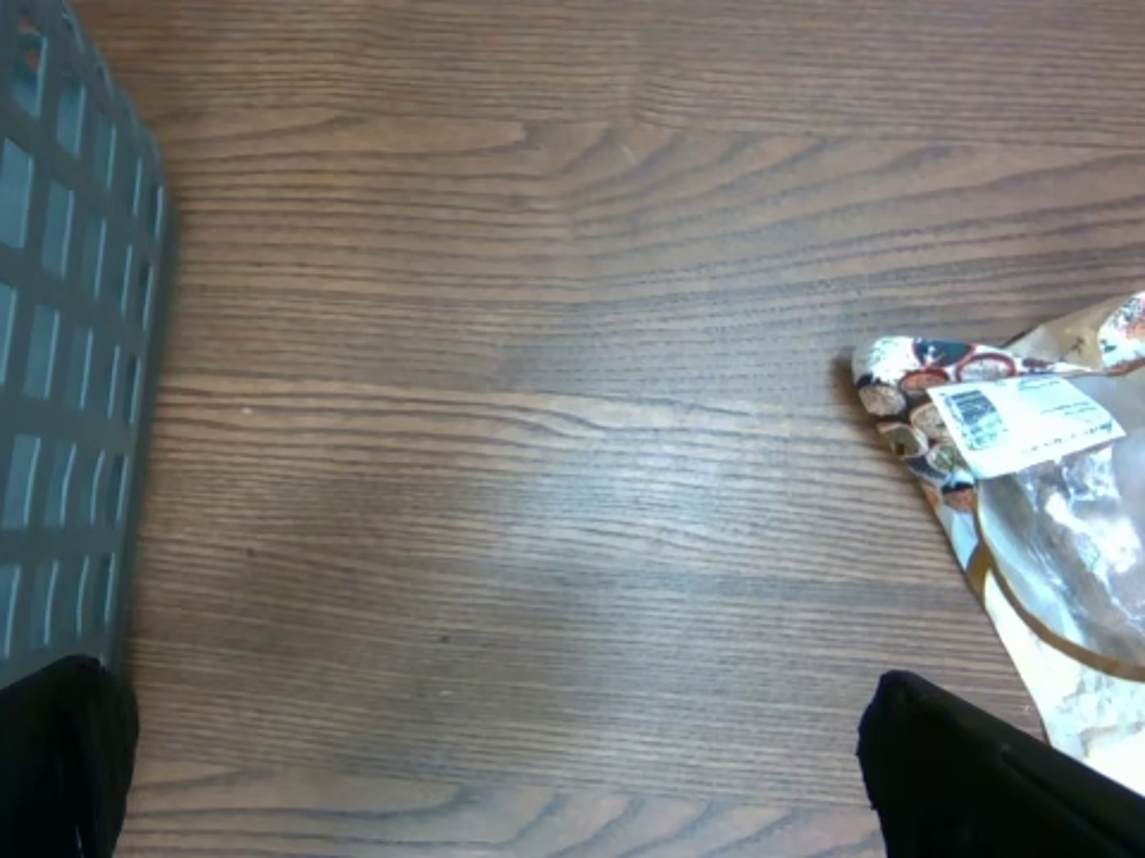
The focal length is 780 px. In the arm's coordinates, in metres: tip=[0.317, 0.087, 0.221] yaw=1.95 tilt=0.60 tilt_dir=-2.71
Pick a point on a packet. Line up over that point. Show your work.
Packet: at (1046, 427)
Where the gripper would land: (503, 589)
Offset right in the picture: about 0.222 m
Offset up in the picture: about 0.068 m
Picture right, in the arm's axes = (cos(yaw), sin(yaw)) = (cos(1.95), sin(1.95)) = (-0.370, 0.929)
Picture up, in the arm's axes = (-sin(yaw), cos(yaw)) = (-0.929, -0.370)
Move = offset right * picture right + offset up * picture up = 0.222 * (-0.370, 0.929) + 0.068 * (-0.929, -0.370) = (-0.145, 0.181) m
New position = tip + move = (0.317, 0.087) + (-0.145, 0.181) = (0.172, 0.268) m
Distance to move = sqrt((-0.145)^2 + 0.181^2) = 0.232 m
Lined up before the move (within 0.02 m)? 0.232 >= 0.02, so no
